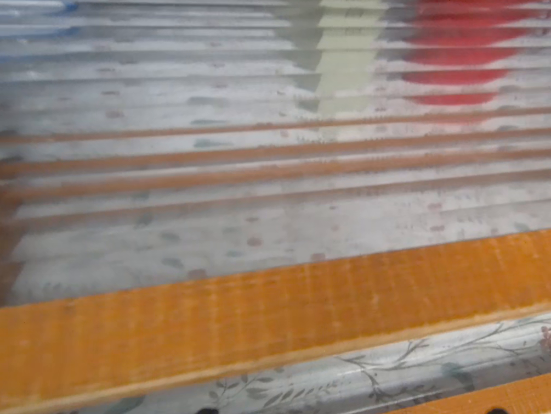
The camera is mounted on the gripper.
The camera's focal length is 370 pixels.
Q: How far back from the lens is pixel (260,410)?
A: ~21.6 centimeters.
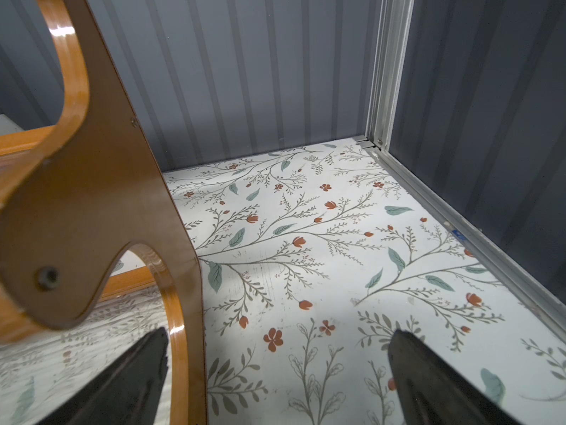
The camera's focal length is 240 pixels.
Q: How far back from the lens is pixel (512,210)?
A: ~27.6 centimeters.
